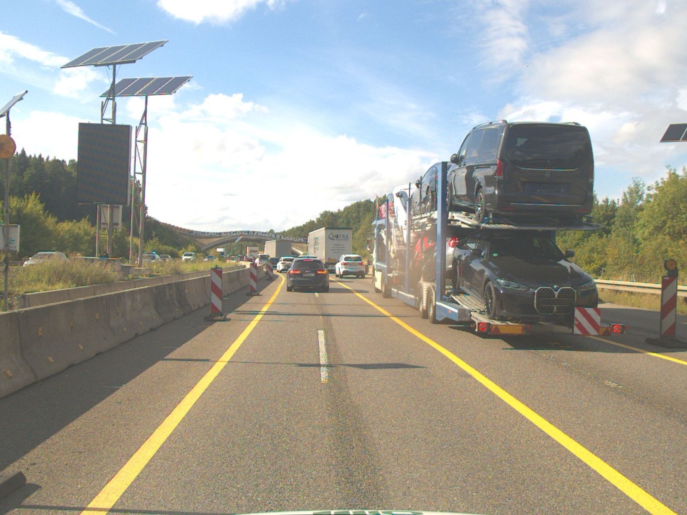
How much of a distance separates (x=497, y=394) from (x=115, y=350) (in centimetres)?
631

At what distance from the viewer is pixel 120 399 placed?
725 cm

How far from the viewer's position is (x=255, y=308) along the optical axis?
19998 mm

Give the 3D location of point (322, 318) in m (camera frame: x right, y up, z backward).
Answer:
(-0.52, -1.43, -17.13)

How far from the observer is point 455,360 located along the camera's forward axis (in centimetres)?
1028

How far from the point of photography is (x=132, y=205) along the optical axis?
18.8 m

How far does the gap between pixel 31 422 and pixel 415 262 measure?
54.3 feet

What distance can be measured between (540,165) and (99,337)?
25.4ft

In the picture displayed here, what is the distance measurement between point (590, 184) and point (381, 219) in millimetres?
16986

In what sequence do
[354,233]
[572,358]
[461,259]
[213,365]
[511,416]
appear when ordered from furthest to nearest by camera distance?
[354,233] > [461,259] > [572,358] > [213,365] > [511,416]

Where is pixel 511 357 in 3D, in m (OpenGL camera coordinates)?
(2.61, -1.47, -10.82)

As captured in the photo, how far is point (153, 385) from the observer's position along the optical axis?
8.15 m

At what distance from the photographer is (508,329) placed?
1150 centimetres

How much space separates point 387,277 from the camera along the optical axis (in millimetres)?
25560

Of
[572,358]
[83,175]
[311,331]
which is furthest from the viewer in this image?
[83,175]

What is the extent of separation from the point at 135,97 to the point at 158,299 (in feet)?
31.7

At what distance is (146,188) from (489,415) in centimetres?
1803

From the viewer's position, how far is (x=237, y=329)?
14368 mm

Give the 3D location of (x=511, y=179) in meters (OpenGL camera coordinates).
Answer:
(2.89, 1.29, -12.02)

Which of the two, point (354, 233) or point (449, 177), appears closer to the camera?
point (449, 177)

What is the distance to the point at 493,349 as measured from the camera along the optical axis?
37.8 ft

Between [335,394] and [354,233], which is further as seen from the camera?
[354,233]

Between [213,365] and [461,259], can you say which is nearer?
[213,365]
